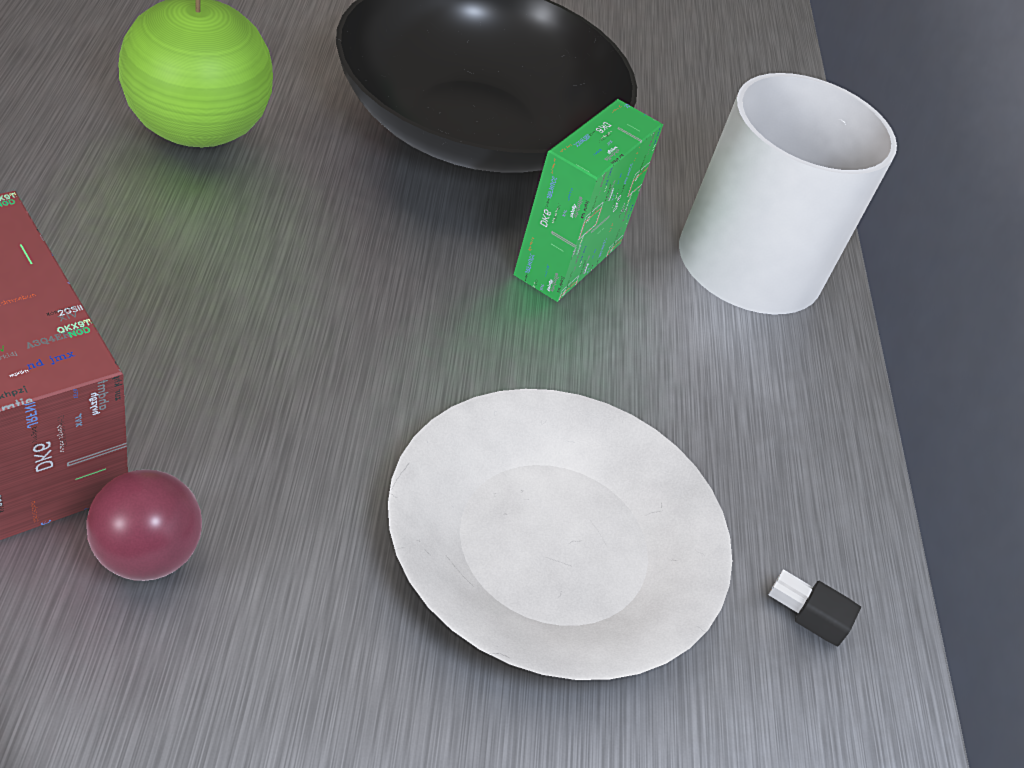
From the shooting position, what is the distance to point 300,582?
1.567 feet

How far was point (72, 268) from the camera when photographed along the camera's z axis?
0.569 metres

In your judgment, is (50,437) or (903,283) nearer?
(50,437)

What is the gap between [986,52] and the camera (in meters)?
1.171

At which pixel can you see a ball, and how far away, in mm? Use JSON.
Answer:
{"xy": [144, 525], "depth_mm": 436}

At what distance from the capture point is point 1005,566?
953mm

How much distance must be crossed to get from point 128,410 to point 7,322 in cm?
8.8

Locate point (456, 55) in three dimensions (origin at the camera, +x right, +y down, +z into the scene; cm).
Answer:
(-3.5, -21.0, 75.0)

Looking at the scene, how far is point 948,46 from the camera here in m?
1.265

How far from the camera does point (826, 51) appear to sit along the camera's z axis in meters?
1.682

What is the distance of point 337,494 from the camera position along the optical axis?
51.1 centimetres

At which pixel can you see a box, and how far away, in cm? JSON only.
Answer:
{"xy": [586, 198], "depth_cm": 57.5}

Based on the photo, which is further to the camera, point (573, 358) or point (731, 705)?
point (573, 358)

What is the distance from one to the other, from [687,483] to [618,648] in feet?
0.310

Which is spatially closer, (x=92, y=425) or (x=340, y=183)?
(x=92, y=425)

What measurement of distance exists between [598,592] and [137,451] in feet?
0.677

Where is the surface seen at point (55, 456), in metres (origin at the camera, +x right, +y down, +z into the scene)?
(-0.173, 0.028, 0.446)

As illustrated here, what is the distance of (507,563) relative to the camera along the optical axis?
0.500 meters

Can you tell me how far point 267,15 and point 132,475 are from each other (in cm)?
40.8
